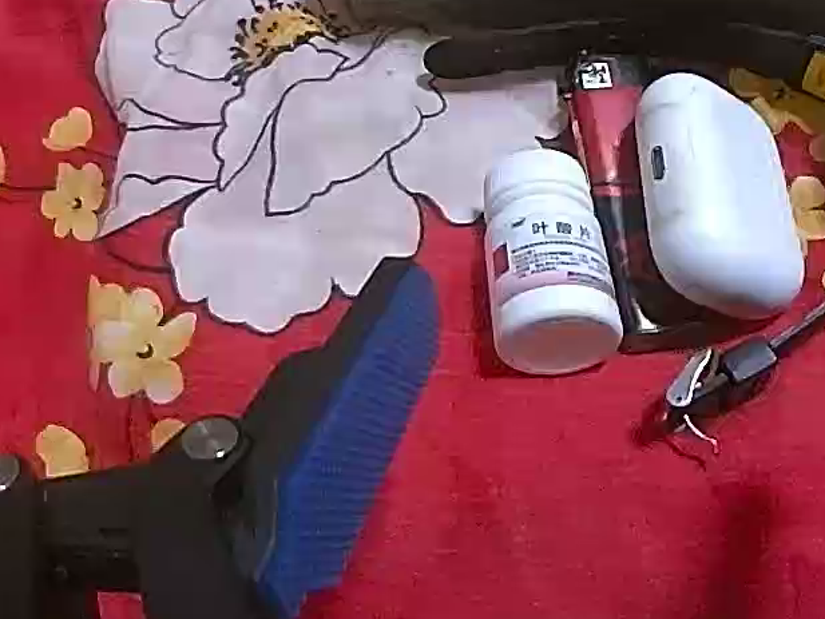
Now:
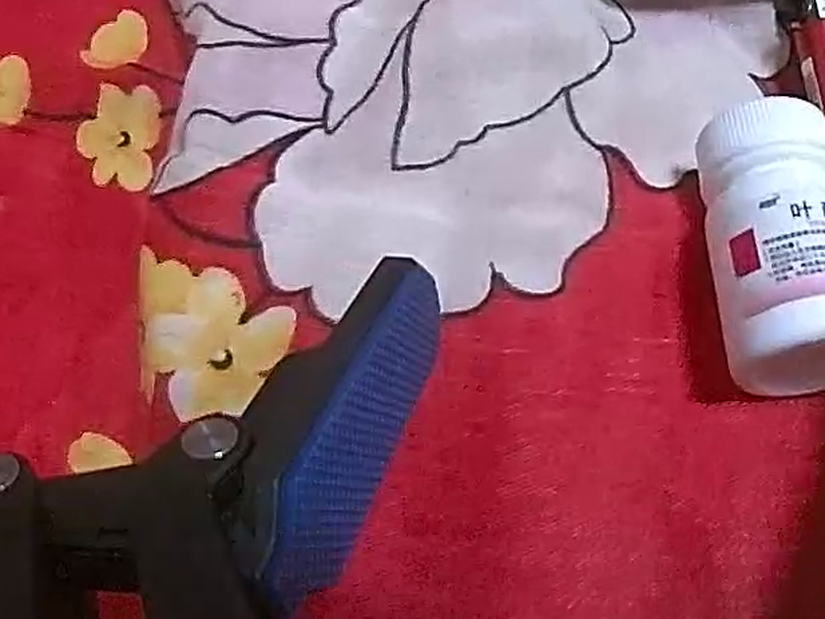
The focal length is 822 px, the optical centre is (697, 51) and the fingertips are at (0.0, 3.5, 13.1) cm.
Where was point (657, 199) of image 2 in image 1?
[459, 231]
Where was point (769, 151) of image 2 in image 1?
[526, 188]
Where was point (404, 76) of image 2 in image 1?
[272, 147]
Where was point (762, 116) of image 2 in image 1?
[523, 162]
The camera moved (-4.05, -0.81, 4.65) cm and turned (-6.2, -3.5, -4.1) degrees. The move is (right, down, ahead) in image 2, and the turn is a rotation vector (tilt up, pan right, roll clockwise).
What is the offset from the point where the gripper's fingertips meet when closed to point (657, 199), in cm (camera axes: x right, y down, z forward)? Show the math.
Same point in image 1: (459, 231)
Lens distortion: too large to triangulate
Estimated depth ≈ 14.6 cm
Right of the camera = (x - centre x) * depth / focal length = (657 - 697) * 14.6 / 822 = -0.7 cm
Down from the camera = (y - centre y) * depth / focal length = (199 - 51) * 14.6 / 822 = 2.6 cm
Offset = (right, down, depth) - fingertips = (-0.7, 2.6, 14.6) - (0.0, 3.5, 13.1) = (-0.7, -0.9, 1.5) cm
If I closed now, would that point be between the fingertips? no
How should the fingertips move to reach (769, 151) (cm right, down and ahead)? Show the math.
Same point in image 1: (526, 188)
Lens distortion: small
Without the rotation = (526, 188) rotated by (6.2, 3.5, 4.1) degrees = (573, 86)
Shift in x = 573 - 769 = -196 px
Pixels from centre = 573 - 697 = -124 px
Depth = (focal length * move right - pixels from centre * move ahead) / shift = (822 * (-4.05) - (-124) * 4.65) / (-196) = (-3329.1 - (-576.6)) / (-196) = -2752.5 / (-196) = 14.0 cm
Right of the camera = (x - centre x) * depth / focal length = (769 - 697) * 14.0 / 822 = 1.2 cm
Down from the camera = (y - centre y) * depth / focal length = (151 - 51) * 14.0 / 822 = 1.7 cm
Offset = (right, down, depth) - fingertips = (1.2, 1.7, 14.0) - (0.0, 3.5, 13.1) = (1.2, -1.8, 0.9) cm
If I closed now, would that point be between the fingertips? maybe
